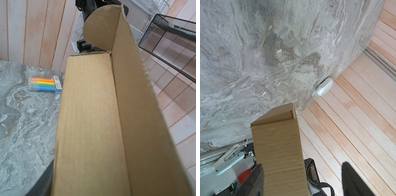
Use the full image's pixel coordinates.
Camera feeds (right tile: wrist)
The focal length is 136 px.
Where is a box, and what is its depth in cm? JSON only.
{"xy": [280, 152], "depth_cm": 14.9}
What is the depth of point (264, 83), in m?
0.330
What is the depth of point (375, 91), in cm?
84.1
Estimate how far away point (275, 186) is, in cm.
14.8
